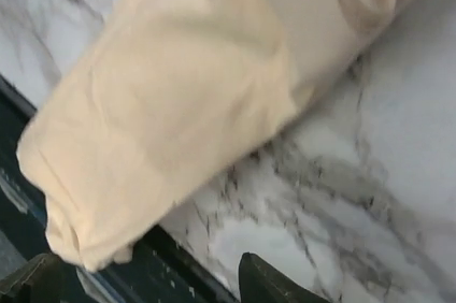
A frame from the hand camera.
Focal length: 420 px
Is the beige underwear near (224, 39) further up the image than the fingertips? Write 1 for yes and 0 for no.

1.

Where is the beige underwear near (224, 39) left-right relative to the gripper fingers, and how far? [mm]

It's 27 mm right.

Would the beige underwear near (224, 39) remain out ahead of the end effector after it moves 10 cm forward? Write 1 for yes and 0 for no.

0

